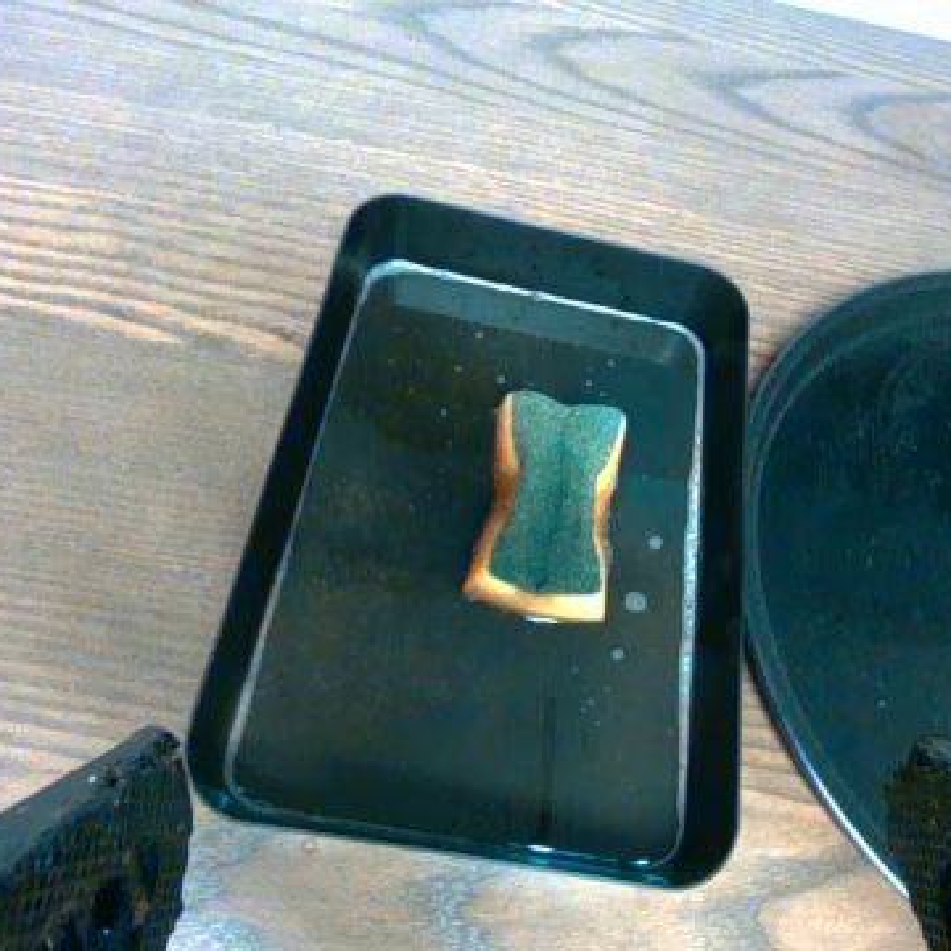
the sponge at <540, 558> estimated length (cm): 9
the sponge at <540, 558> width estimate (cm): 5
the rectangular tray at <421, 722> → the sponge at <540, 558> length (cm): 8
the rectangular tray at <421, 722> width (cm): 19
